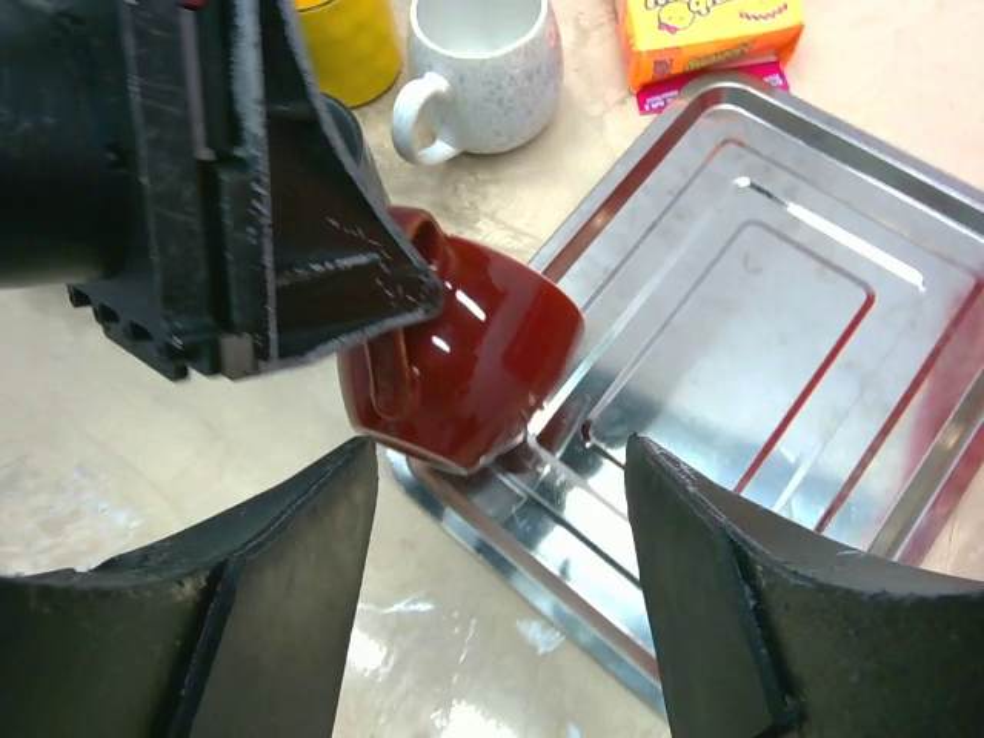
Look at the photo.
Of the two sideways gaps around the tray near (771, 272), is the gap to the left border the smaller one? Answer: no
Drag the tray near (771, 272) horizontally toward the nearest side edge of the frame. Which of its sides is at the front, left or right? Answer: right
